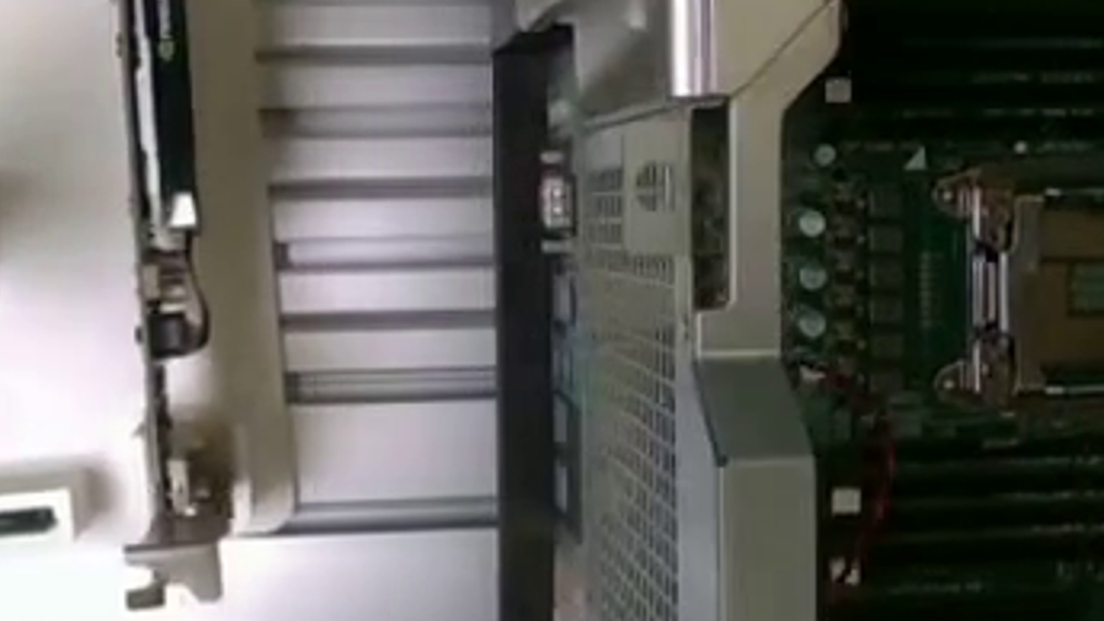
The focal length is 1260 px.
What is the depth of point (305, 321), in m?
0.380
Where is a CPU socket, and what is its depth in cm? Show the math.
Position in the image: (1102, 276)
Edge pixels: (1094, 164), (1094, 395)
Span in pixels = 395 - 164 = 231 px
True span ~ 6.9 cm
Distance from the camera = focal length * true span / span in pixels = 1260 * 6.9 / 231 = 37.6 cm
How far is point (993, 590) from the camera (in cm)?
37.4
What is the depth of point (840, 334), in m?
0.371
